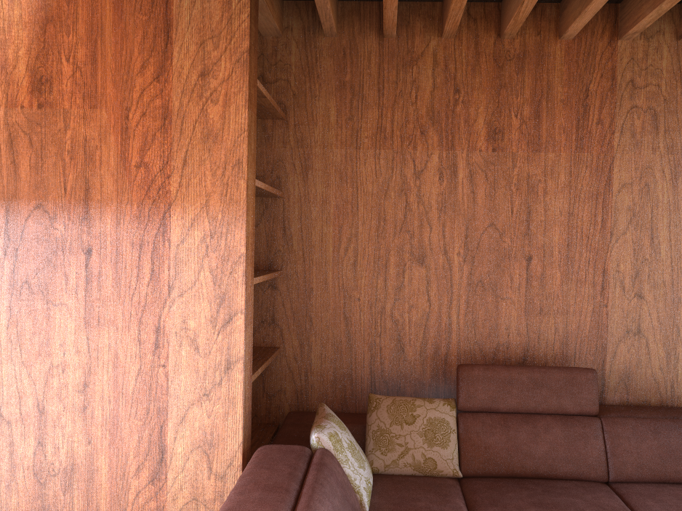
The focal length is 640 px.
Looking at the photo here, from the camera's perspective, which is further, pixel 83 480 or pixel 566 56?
pixel 566 56

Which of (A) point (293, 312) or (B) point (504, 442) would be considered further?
(A) point (293, 312)

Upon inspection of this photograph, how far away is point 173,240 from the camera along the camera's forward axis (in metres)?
2.34

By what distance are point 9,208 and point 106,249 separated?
0.39m

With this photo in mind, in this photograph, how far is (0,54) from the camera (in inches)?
93.3

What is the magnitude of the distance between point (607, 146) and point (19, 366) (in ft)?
8.85

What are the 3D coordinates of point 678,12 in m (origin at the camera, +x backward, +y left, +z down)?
(-3.01, -1.60, -1.15)

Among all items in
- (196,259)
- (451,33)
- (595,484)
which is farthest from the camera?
(451,33)

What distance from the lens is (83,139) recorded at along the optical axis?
2.35 meters

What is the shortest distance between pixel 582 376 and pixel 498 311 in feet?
1.59

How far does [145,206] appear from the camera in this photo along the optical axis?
2345mm

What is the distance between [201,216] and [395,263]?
44.1 inches

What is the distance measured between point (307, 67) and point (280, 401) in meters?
1.64

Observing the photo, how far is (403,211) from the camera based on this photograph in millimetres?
3121

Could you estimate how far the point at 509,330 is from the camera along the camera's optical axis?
3099mm

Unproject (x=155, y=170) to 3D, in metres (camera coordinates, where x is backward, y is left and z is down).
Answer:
(-2.34, 0.67, -0.31)

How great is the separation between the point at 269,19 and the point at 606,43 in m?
1.59

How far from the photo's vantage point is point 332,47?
3.13m

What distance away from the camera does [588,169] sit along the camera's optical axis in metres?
3.06

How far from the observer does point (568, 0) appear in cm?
291

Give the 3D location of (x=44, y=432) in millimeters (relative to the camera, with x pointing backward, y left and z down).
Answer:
(-2389, 1085, 651)

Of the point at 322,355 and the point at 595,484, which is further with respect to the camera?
the point at 322,355

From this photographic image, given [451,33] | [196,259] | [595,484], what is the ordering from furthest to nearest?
[451,33]
[595,484]
[196,259]
